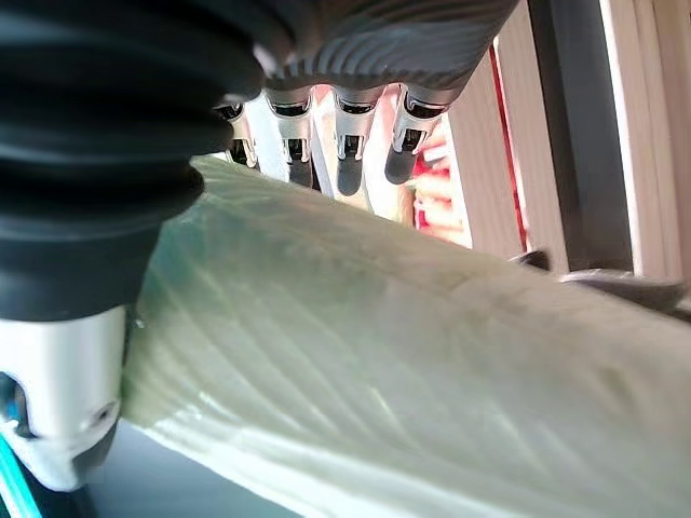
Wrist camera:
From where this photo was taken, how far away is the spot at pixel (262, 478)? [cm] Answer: 9.3 cm
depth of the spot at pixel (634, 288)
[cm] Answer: 12.9 cm
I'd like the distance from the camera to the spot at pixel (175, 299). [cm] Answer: 8.4 cm
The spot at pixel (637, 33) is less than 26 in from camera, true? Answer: yep
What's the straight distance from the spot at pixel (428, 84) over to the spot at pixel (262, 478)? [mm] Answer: 123 mm
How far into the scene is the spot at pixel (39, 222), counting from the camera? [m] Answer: 0.049 m
